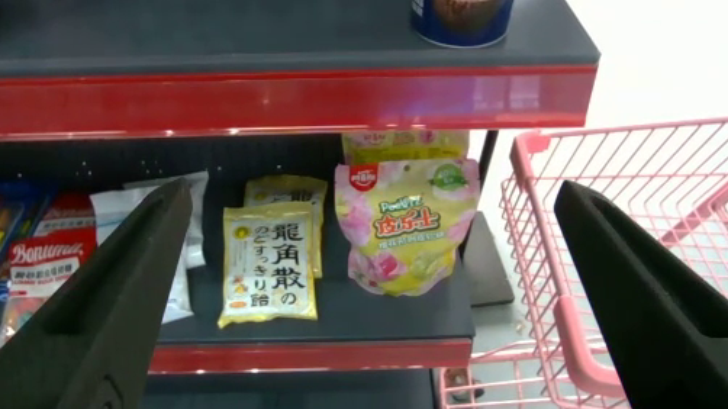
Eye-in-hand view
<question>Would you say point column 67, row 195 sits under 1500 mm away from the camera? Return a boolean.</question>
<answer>true</answer>
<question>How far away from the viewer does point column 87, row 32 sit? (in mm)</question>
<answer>Depth: 326 mm.</answer>
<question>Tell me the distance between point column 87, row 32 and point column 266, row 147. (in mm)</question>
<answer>About 462 mm apart.</answer>
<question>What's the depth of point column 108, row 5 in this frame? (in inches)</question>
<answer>Estimated at 14.0 in.</answer>
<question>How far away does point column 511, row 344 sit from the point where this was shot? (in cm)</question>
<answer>Estimated at 109.1 cm.</answer>
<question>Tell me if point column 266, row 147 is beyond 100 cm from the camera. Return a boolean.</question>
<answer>false</answer>
